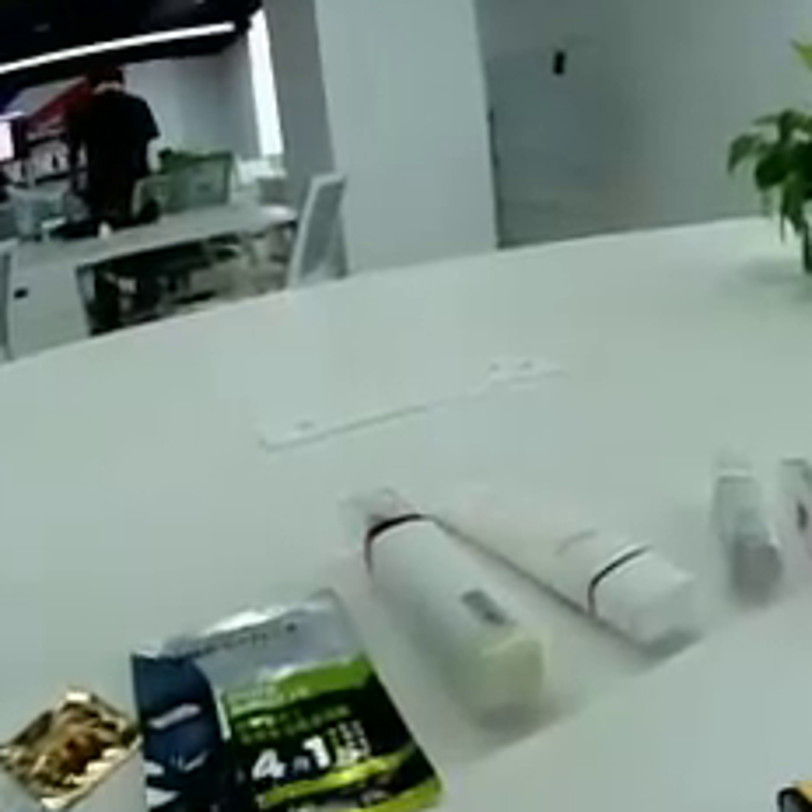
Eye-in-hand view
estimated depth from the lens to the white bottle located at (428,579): 350 mm
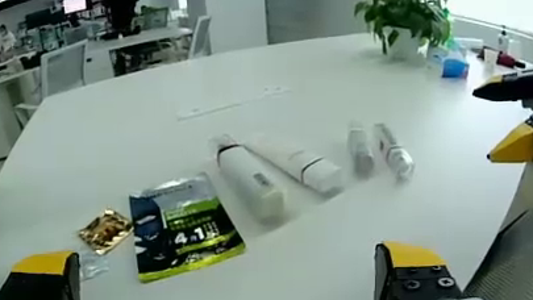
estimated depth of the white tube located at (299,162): 367 mm
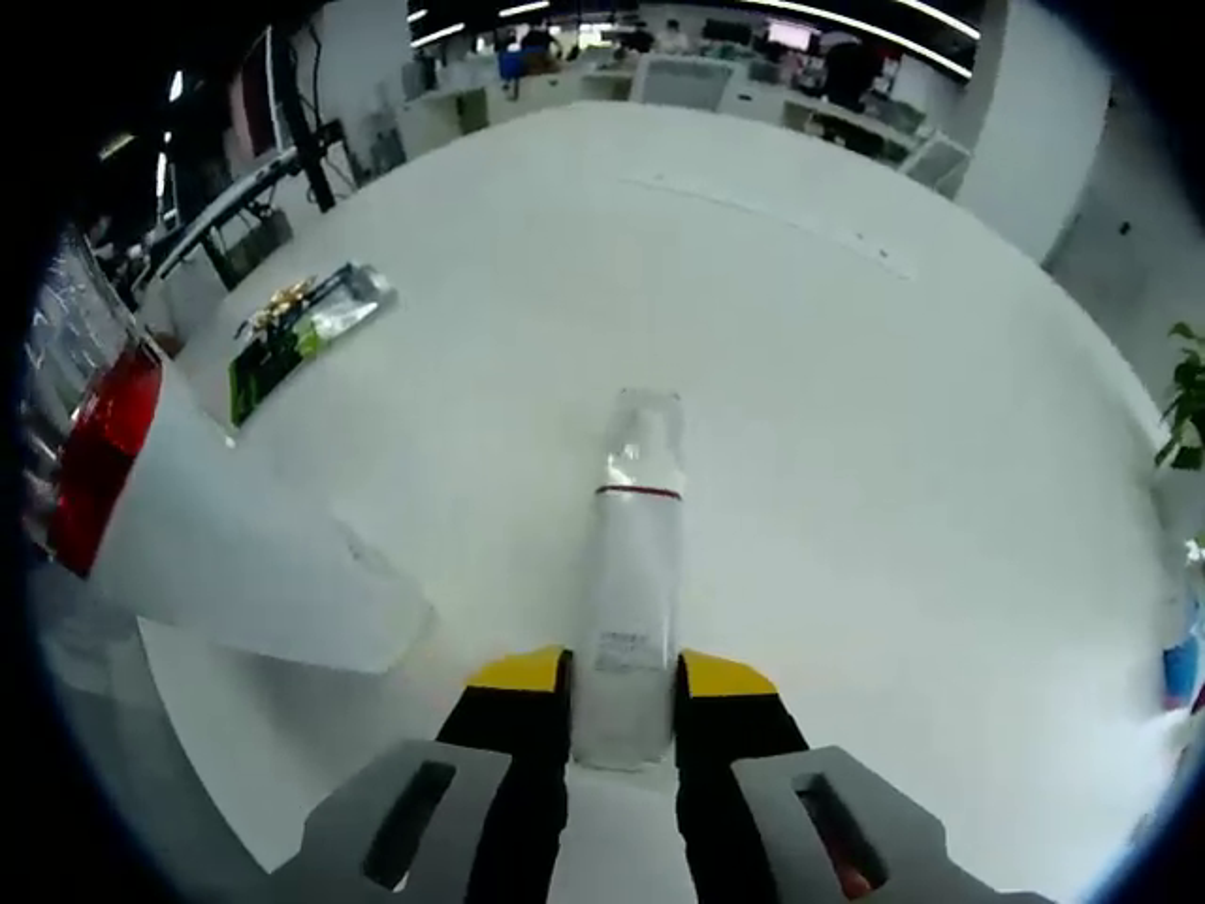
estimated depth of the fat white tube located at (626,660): 95 mm
